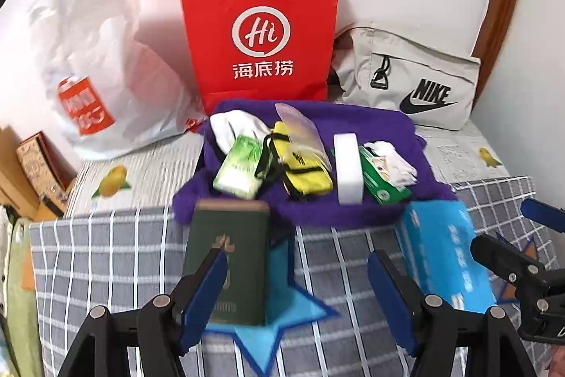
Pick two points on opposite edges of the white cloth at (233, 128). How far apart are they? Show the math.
Actual size ≈ 7.0 cm
Edges: (214, 136), (260, 119)
Size in the image = √((260 - 214)² + (136 - 119)²) = 49 px
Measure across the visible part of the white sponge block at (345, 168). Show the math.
Actual size ≈ 3.2 cm
Edges: (335, 170), (362, 167)
Size in the image = √((362 - 335)² + (170 - 167)²) = 27 px
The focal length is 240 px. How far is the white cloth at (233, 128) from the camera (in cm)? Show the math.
Distance from the camera = focal length × actual size / size in the image = 240 × 7.0 / 49 = 34.3 cm
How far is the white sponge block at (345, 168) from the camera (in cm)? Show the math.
Distance from the camera = focal length × actual size / size in the image = 240 × 3.2 / 27 = 28.4 cm
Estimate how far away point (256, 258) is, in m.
0.21
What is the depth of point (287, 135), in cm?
29.6
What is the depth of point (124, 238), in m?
0.25
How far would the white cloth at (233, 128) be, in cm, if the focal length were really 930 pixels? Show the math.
Distance from the camera = focal length × actual size / size in the image = 930 × 7.0 / 49 = 132.9 cm
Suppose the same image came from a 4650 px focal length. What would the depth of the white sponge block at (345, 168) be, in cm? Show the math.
Distance from the camera = focal length × actual size / size in the image = 4650 × 3.2 / 27 = 551.1 cm
